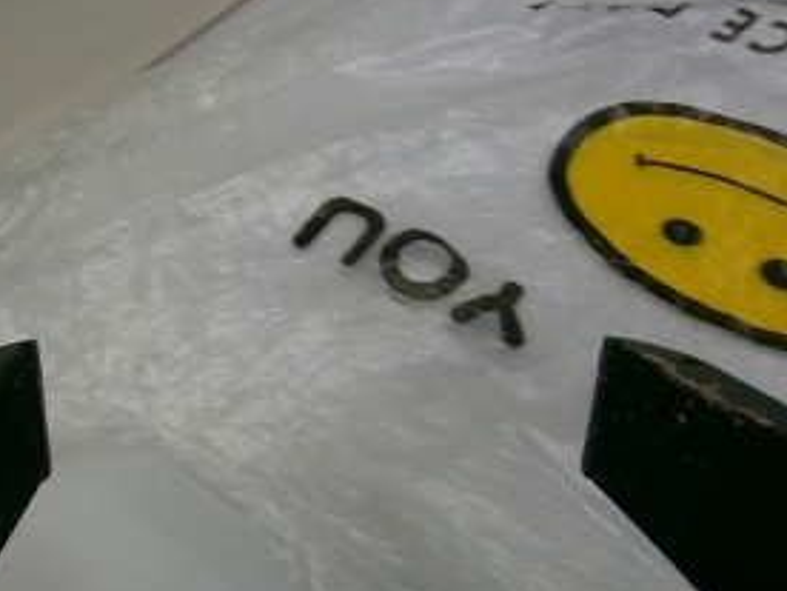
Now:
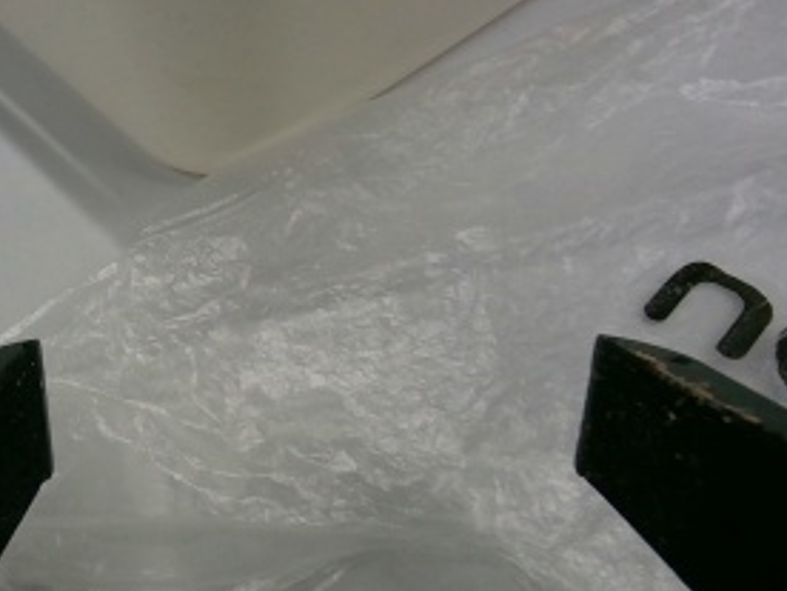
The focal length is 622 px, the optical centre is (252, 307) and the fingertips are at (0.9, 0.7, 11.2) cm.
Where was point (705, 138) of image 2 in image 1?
[351, 102]
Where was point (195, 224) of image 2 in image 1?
out of view
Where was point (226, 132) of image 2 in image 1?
out of view
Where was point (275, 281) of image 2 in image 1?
out of view
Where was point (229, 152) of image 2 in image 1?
out of view
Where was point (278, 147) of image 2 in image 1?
out of view
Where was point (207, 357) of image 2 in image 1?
out of view
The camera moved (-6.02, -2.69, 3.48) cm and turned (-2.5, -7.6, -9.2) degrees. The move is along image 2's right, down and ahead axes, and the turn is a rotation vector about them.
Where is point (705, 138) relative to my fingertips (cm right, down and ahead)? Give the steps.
Same point in image 1: (351, 102)
Lens distortion: small
With the camera's turn undone = (351, 102) rotated by (2.5, 7.6, 9.2) degrees = (476, 90)
Disparity in x = 476 - 705 = -229 px
Pixels from centre = 476 - 252 = 224 px
Depth = (focal length × move right - pixels from centre × move ahead) / disparity = (622 × (-6.02) - 224 × 3.48) / (-229) = (-3744.44 - 779.52) / (-229) = -4523.96 / (-229) = 19.8 cm
Right of the camera ≈ 14.6 cm
Down from the camera ≈ -5.4 cm
From the fingertips = (right, down, depth) - fingertips = (14.6, -5.4, 19.8) - (0.9, 0.7, 11.2) = (13.7, -6.1, 8.6) cm
Between the fingers? no
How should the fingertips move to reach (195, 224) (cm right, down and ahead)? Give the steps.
Same point in image 1: out of view, so can't triangulate
Depth ≈ 18.2 cm
Right of the camera = (x - centre x) × depth / focal length = (195 - 252) × 18.2 / 622 = -1.7 cm
Down from the camera = (y - centre y) × depth / focal length = (224 - 307) × 18.2 / 622 = -2.4 cm
From the fingertips = (right, down, depth) - fingertips = (-1.7, -2.4, 18.2) - (0.9, 0.7, 11.2) = (-2.6, -3.1, 7.0) cm
Between the fingers? no
